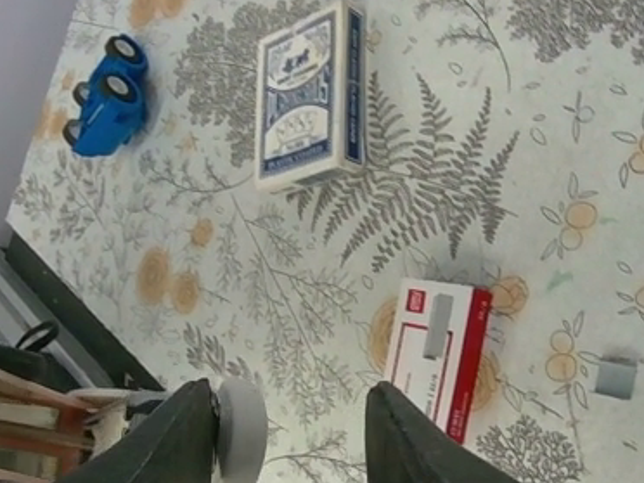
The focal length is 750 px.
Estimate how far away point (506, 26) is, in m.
0.335
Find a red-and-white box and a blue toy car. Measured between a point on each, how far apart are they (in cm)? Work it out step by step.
Red-and-white box: at (438, 331), depth ~ 31.9 cm
Blue toy car: at (113, 92), depth ~ 50.5 cm
Difference across the image ~ 24.0 cm
Depth difference = 50.5 - 31.9 = 18.6 cm
Total distance = sqrt(difference across the image**2 + depth difference**2) = sqrt(24.0**2 + 18.6**2) = 30.4 cm
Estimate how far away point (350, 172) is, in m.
0.380
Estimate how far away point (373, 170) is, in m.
0.380
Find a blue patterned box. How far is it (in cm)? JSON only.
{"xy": [312, 54], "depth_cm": 39.4}
